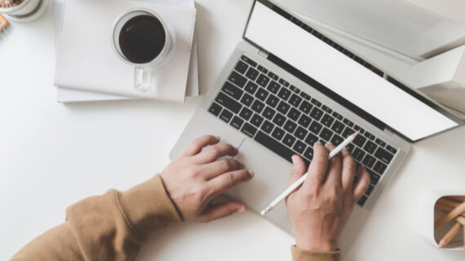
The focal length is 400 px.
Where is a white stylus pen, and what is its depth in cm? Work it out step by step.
Position in the image: (304, 176)
Opposite edges: (261, 214), (358, 131)
Size in the image = sqrt((358 - 261)^2 + (214 - 131)^2) = 128 px
True size ≈ 18.3 cm
Distance = focal length * true size / size in the image = 400 * 18.3 / 128 = 57.2 cm
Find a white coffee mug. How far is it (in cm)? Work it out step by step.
Position in the image: (142, 43)
Opposite edges: (136, 9), (149, 88)
Size in the image = sqrt((149 - 136)^2 + (88 - 9)^2) = 80 px
True size ≈ 11.3 cm
Distance = focal length * true size / size in the image = 400 * 11.3 / 80 = 56.5 cm
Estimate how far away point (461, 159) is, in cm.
62.9
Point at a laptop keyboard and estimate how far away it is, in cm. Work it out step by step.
Position in the image: (293, 119)
Opposite edges: (223, 86), (387, 165)
Size in the image = sqrt((387 - 223)^2 + (165 - 86)^2) = 182 px
True size ≈ 27.3 cm
Distance = focal length * true size / size in the image = 400 * 27.3 / 182 = 60.0 cm
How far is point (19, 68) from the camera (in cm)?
61.7
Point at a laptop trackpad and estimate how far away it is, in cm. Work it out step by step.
Position in the image: (263, 182)
Opposite edges: (250, 141), (289, 232)
Size in the image = sqrt((289 - 250)^2 + (232 - 141)^2) = 99 px
True size ≈ 14.6 cm
Distance = focal length * true size / size in the image = 400 * 14.6 / 99 = 59.0 cm
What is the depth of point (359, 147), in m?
0.601
